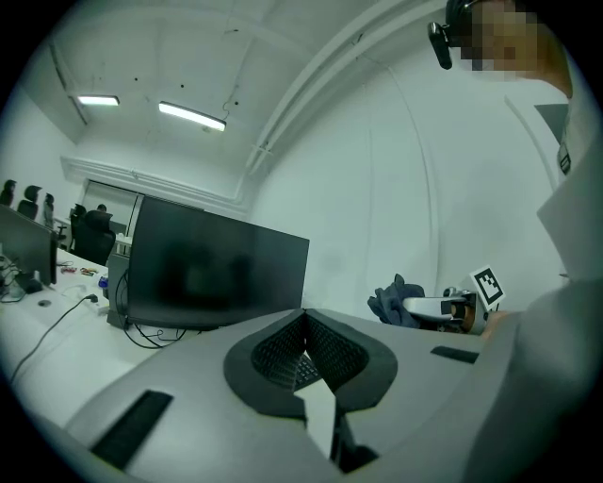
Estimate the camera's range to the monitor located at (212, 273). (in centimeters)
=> 37.8 centimeters.
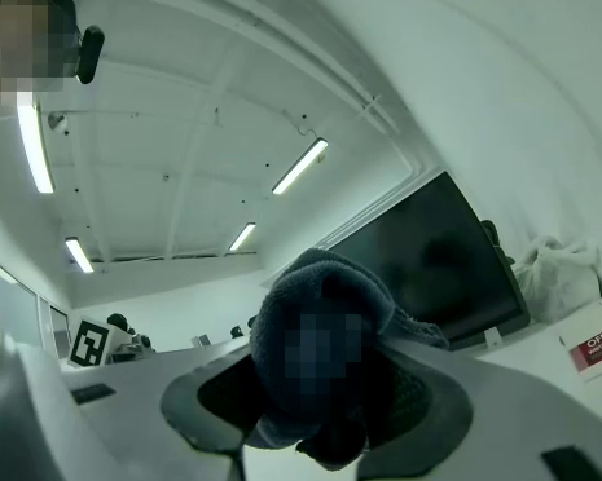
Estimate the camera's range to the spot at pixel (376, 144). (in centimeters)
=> 319.4 centimeters.
